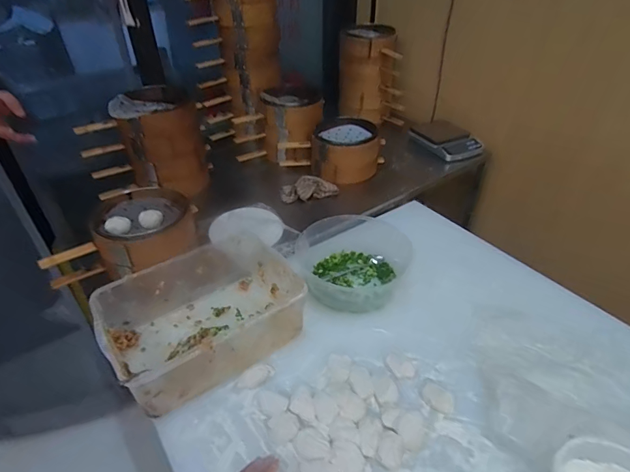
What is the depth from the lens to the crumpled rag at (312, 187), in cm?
111.0
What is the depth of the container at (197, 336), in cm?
69.7
